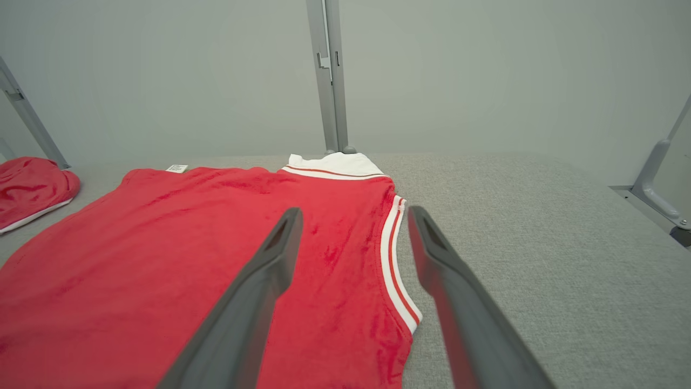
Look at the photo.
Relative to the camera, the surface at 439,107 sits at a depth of 707 mm.
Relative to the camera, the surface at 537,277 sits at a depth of 224 mm.
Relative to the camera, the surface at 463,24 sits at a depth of 603 mm.
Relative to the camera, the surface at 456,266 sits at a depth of 77 mm.
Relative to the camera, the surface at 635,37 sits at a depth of 584 mm.
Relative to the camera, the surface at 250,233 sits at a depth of 275 mm.
